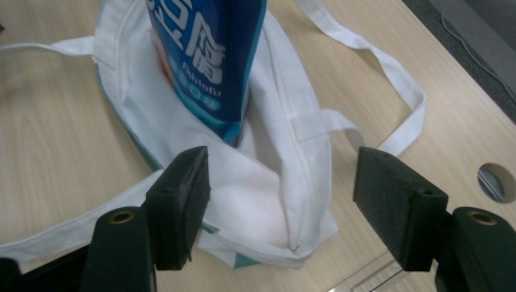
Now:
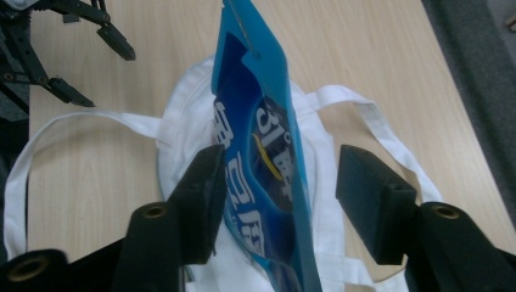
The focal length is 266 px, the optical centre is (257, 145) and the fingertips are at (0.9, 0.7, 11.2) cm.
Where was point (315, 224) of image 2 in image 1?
[281, 90]
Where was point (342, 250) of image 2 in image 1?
[316, 106]
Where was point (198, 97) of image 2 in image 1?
[133, 20]
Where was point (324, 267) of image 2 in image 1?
[303, 128]
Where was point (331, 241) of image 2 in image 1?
[303, 101]
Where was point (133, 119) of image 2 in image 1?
[62, 45]
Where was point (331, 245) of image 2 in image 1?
[304, 105]
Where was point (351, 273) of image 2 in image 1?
[331, 120]
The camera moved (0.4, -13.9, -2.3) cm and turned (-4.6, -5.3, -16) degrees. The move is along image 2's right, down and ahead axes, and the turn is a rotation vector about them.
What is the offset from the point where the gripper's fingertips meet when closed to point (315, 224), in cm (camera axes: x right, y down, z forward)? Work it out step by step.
Match in image 1: (281, 90)
Lens distortion: small
Without the rotation = (281, 90) rotated by (4.6, 5.3, 16) degrees = (324, 79)
Disparity in y = 79 − 224 = -145 px
Pixels from centre = 79 − 145 = -66 px
Depth = (focal length × move down − pixels from centre × move ahead) ÷ disparity = (266 × (-13.9) − (-66) × (-2.3)) ÷ (-145) = (-3697.4 − 151.8) ÷ (-145) = -3849.2 ÷ (-145) = 26.5 cm
Right of the camera = (x − centre x) × depth ÷ focal length = (315 − 257) × 26.5 ÷ 266 = 5.8 cm
Down from the camera = (y − centre y) × depth ÷ focal length = (224 − 145) × 26.5 ÷ 266 = 7.9 cm
From the fingertips = (right, down, depth) − fingertips = (5.8, 7.9, 26.5) − (0.9, 0.7, 11.2) = (4.9, 7.2, 15.3) cm
Would the fingertips close on that exact spot? no
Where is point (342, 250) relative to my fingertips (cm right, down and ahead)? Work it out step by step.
Match in image 1: (316, 106)
Lens distortion: small
Without the rotation = (316, 106) rotated by (4.6, 5.3, 16) degrees = (355, 105)
Disparity in y = 105 − 250 = -145 px
Pixels from centre = 105 − 145 = -40 px
Depth = (focal length × move down − pixels from centre × move ahead) ÷ disparity = (266 × (-13.9) − (-40) × (-2.3)) ÷ (-145) = (-3697.4 − 92) ÷ (-145) = -3789.4 ÷ (-145) = 26.1 cm
Right of the camera = (x − centre x) × depth ÷ focal length = (342 − 257) × 26.1 ÷ 266 = 8.3 cm
Down from the camera = (y − centre y) × depth ÷ focal length = (250 − 145) × 26.1 ÷ 266 = 10.3 cm
From the fingertips = (right, down, depth) − fingertips = (8.3, 10.3, 26.1) − (0.9, 0.7, 11.2) = (7.4, 9.6, 14.9) cm
Would the fingertips close on that exact spot? no
